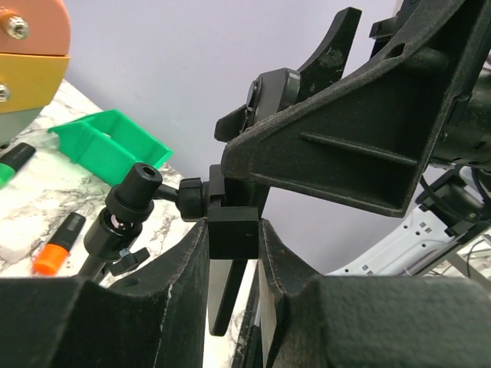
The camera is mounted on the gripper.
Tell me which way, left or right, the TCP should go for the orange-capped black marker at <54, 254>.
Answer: left
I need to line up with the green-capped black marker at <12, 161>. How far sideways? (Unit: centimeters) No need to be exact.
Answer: left by 32
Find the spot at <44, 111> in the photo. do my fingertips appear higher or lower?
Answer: lower
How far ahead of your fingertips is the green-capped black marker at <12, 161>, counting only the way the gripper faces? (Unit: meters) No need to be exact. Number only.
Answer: 0.22
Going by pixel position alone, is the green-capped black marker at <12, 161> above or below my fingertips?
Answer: above
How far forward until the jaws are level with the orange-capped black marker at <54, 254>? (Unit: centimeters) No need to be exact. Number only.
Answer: 9
